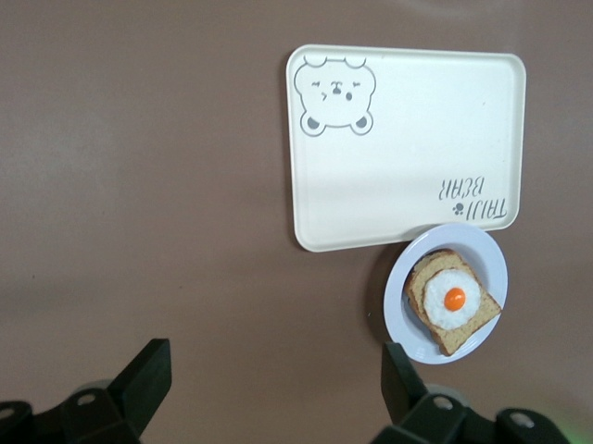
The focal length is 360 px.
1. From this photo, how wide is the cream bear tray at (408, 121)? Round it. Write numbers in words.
twenty-seven centimetres
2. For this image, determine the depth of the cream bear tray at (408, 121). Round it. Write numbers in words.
fifty-one centimetres
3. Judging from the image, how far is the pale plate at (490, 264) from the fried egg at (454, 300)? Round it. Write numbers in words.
nine centimetres
